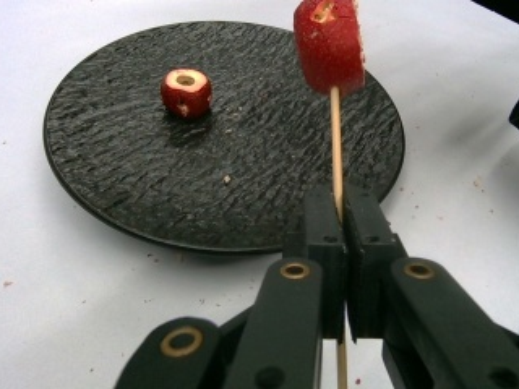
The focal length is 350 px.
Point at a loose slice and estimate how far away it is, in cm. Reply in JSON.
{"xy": [185, 91], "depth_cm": 20.9}
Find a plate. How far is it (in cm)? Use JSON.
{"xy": [119, 177], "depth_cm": 17.6}
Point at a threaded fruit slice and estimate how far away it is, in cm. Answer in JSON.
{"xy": [330, 44], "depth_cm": 9.0}
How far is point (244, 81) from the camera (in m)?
0.252
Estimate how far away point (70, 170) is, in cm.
16.8
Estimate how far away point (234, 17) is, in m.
0.334
